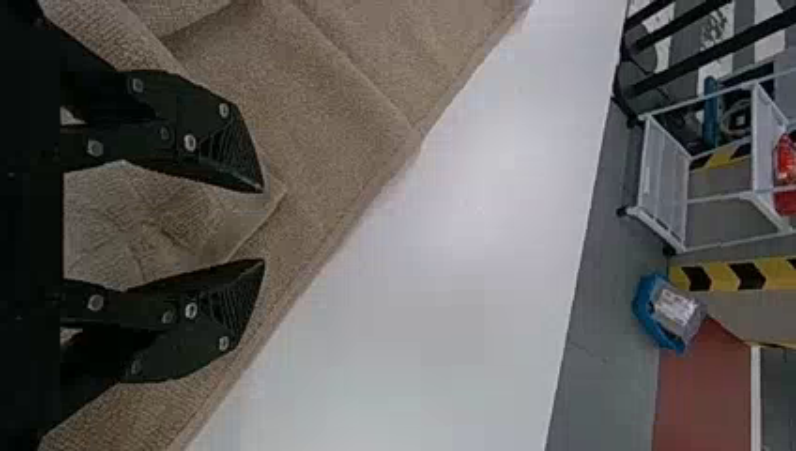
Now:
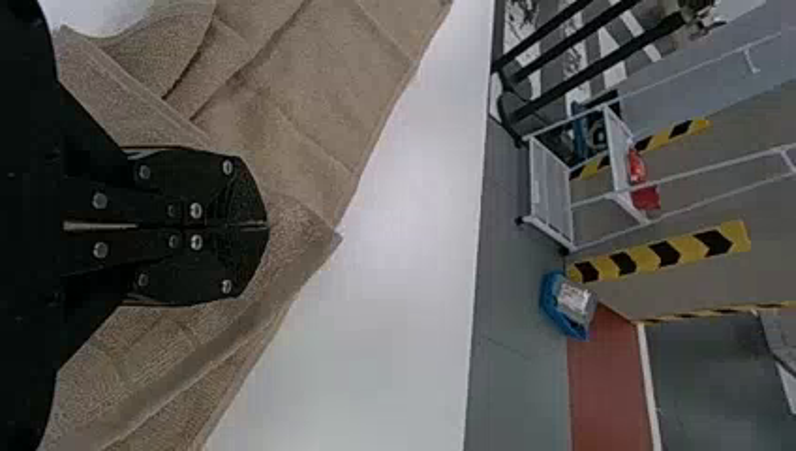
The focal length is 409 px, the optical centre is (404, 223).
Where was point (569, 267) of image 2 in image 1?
[674, 271]
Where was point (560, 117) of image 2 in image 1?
[688, 95]
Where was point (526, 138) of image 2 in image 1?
[643, 117]
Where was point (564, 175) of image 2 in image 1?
[683, 164]
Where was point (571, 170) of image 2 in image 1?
[694, 158]
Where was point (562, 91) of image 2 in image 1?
[697, 63]
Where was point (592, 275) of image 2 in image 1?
[702, 283]
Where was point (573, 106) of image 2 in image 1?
[707, 82]
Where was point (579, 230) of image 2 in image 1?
[693, 229]
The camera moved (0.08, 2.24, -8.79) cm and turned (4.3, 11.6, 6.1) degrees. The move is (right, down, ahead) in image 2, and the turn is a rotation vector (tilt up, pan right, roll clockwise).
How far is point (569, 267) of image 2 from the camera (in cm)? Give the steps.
Match in image 1: (674, 271)
Lens distortion: small
With the camera's turn undone = (674, 271) rotated by (-4.3, -11.6, -6.1) degrees = (574, 274)
Disparity in y = 274 − 267 = 7 px, too small to triangulate
Estimated depth ≈ 217.3 cm
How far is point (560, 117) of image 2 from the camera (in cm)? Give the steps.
Match in image 1: (688, 95)
Lens distortion: small
With the camera's turn undone = (688, 95) rotated by (-4.3, -11.6, -6.1) degrees = (564, 118)
Disparity in x = 564 − 560 = 4 px, too small to triangulate
Estimated depth ≈ 270.7 cm
